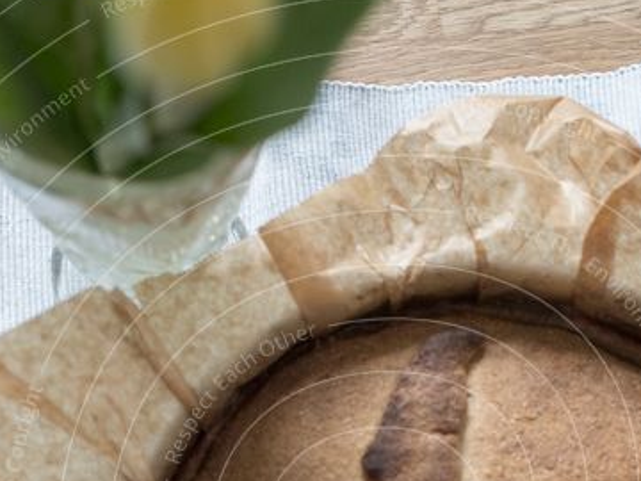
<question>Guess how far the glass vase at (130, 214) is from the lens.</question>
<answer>Maybe 28.5 in.</answer>
